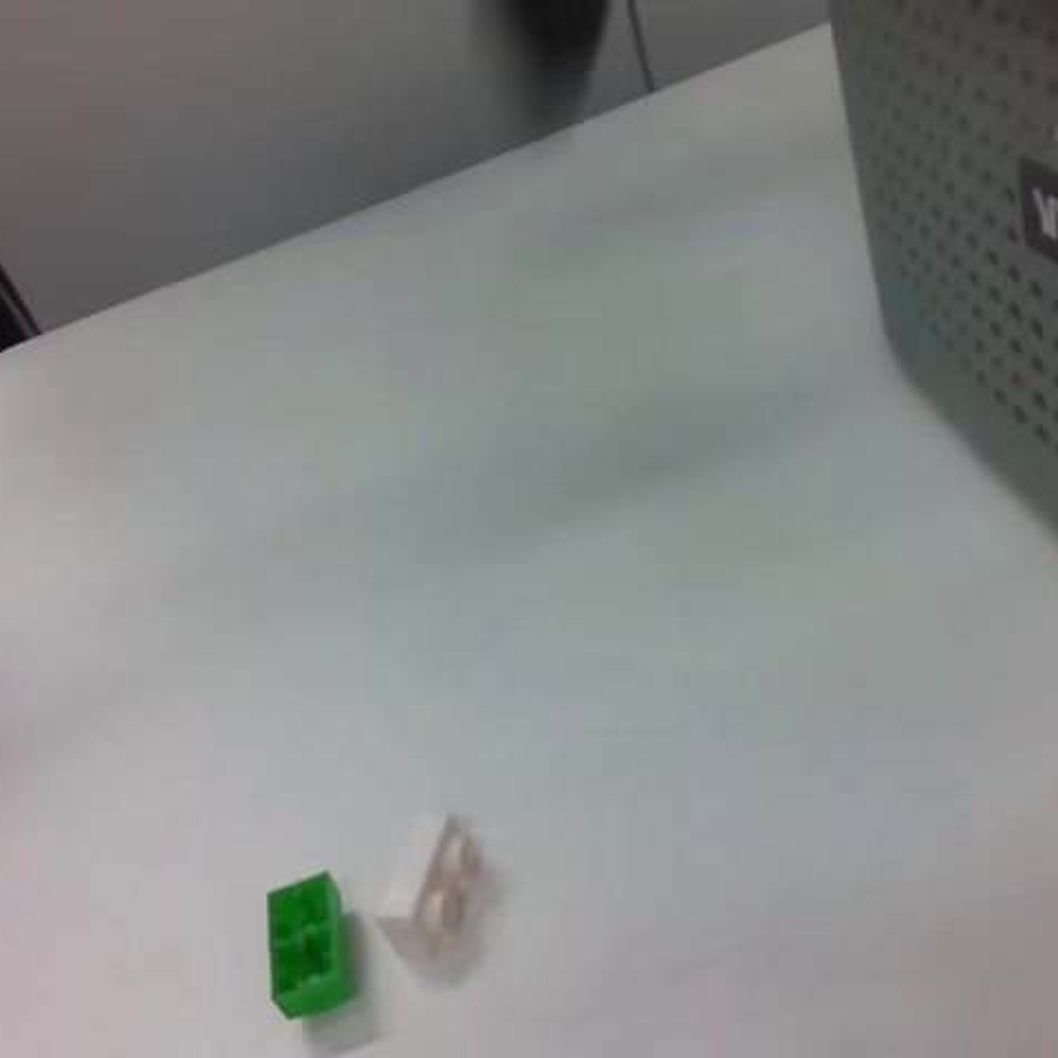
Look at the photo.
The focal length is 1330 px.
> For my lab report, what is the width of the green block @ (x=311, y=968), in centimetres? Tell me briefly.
The breadth of the green block @ (x=311, y=968) is about 1.9 centimetres.
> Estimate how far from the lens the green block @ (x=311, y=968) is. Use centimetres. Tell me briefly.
In camera coordinates, the green block @ (x=311, y=968) has a depth of 31.3 centimetres.
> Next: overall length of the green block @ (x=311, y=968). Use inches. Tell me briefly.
At its longest, the green block @ (x=311, y=968) measures roughly 1.3 inches.
